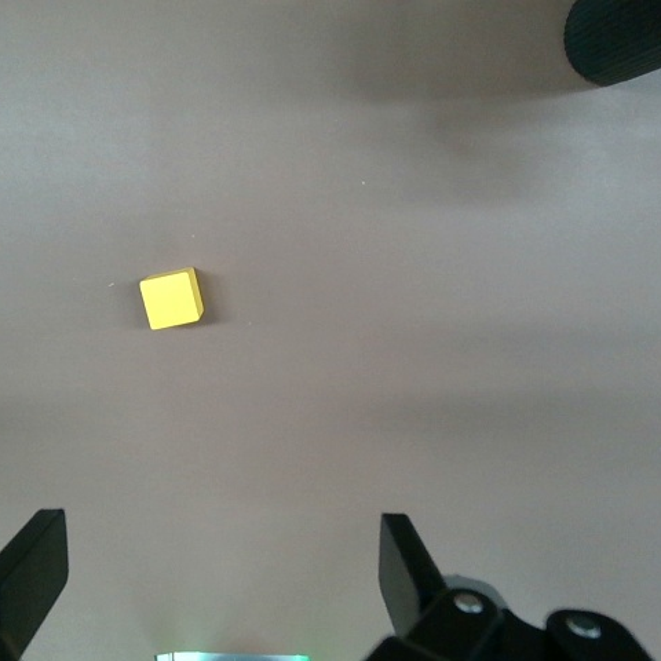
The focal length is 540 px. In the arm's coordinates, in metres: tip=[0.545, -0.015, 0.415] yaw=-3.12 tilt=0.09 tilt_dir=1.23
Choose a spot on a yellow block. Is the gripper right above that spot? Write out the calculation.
Yellow block: at (172, 299)
Going straight down, the gripper lands at: (261, 311)
Error right in the image ≈ -0.086 m
Error up in the image ≈ 0.020 m
Image right, in the arm's axes = (cos(yaw), sin(yaw)) = (cos(-3.12), sin(-3.12)) = (-1.000, -0.022)
Image up, in the arm's axes = (-sin(yaw), cos(yaw)) = (0.022, -1.000)
Move = error right × image right + error up × image up = -0.086 × (-1.000, -0.022) + 0.020 × (0.022, -1.000) = (0.086, -0.018) m
Target = tip + move = (0.545, -0.015) + (0.086, -0.018) = (0.631, -0.033) m
Length of the move = √(0.086² + (-0.018)²) = 0.088 m
Lined up (within 0.02 m)? 0.088 ≥ 0.02, so no
